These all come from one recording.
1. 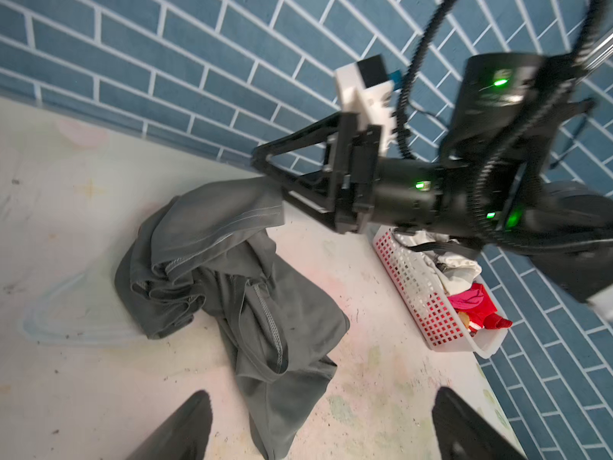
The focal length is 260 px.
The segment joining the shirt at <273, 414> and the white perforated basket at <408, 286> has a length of 40 cm.
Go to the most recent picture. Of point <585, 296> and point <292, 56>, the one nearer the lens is point <585, 296>.
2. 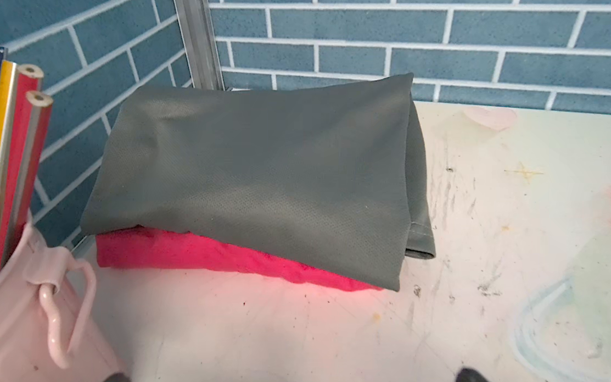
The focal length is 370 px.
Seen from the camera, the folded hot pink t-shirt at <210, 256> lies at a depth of 25 cm.
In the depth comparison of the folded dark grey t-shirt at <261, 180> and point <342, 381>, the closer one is point <342, 381>.
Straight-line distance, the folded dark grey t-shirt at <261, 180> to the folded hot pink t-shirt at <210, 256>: 6 cm.
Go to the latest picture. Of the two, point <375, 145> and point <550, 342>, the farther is point <375, 145>.
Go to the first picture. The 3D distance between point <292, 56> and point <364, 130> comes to 30 cm.
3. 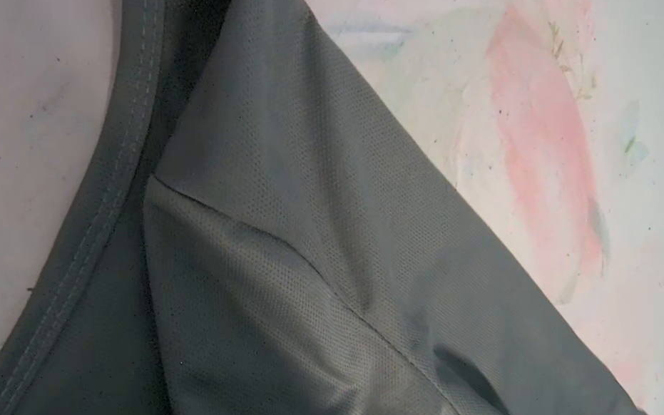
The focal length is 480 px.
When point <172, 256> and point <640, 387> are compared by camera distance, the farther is point <640, 387>.
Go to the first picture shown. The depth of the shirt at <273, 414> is 29 cm.
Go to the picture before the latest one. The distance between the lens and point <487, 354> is 22 cm.
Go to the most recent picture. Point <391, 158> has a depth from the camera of 21 cm.
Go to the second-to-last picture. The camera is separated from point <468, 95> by 46 cm.
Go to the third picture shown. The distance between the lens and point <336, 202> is 18 cm.
